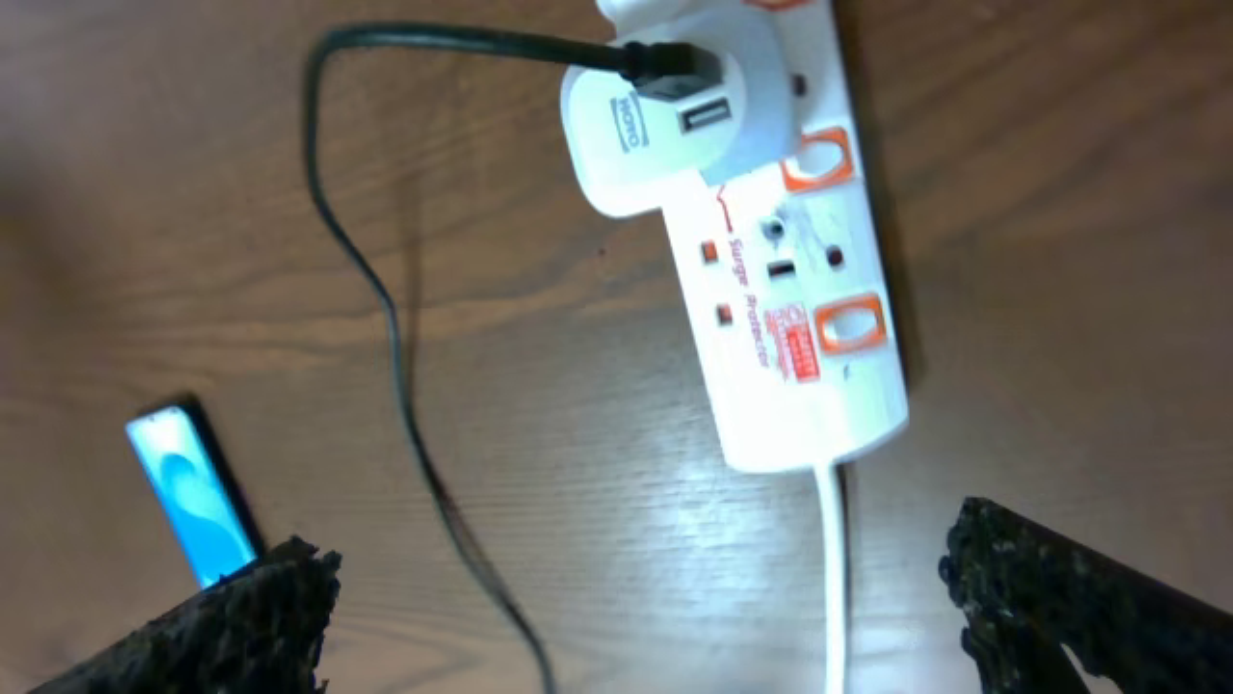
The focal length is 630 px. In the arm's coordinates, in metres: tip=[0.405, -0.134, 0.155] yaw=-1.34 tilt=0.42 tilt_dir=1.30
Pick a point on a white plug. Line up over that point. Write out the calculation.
White plug: pixel (648, 143)
Spot straight below the gripper: (755, 363)
Error right in the picture: about -0.029 m
Error up in the picture: about 0.070 m
Picture right, in the arm's axes = (cos(yaw), sin(yaw)) = (cos(-1.34), sin(-1.34)) = (0.229, -0.973)
Picture up, in the arm's axes = (-sin(yaw), cos(yaw)) = (0.973, 0.229)
Move = error right * picture right + error up * picture up = -0.029 * (0.229, -0.973) + 0.070 * (0.973, 0.229) = (0.061, 0.044) m
New position = tip + move = (0.405, -0.134) + (0.061, 0.044) = (0.466, -0.090) m
Length of the move = sqrt(0.061^2 + 0.044^2) = 0.075 m
Lined up to begin with (within 0.02 m)? 0.075 >= 0.02, so no
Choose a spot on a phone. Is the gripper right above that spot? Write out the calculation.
Phone: pixel (168, 432)
Spot straight below the gripper: (755, 363)
Error right in the picture: about -0.366 m
Error up in the picture: about -0.092 m
Picture right, in the arm's axes = (cos(yaw), sin(yaw)) = (cos(-1.34), sin(-1.34)) = (0.229, -0.973)
Picture up, in the arm's axes = (-sin(yaw), cos(yaw)) = (0.973, 0.229)
Move = error right * picture right + error up * picture up = -0.366 * (0.229, -0.973) + (-0.092) * (0.973, 0.229) = (-0.173, 0.335) m
New position = tip + move = (0.405, -0.134) + (-0.173, 0.335) = (0.232, 0.201) m
Length of the move = sqrt((-0.173)^2 + 0.335^2) = 0.377 m
Lined up (within 0.02 m)? 0.377 >= 0.02, so no
